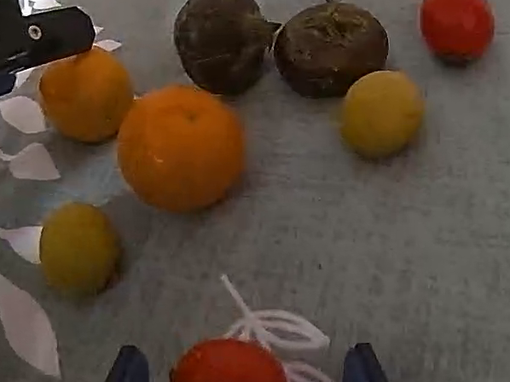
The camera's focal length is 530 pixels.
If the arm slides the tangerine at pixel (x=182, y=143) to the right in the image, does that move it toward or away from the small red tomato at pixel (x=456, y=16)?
Toward

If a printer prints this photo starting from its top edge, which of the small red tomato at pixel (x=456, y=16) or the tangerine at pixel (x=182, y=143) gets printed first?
The small red tomato

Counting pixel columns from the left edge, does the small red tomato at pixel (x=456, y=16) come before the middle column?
No

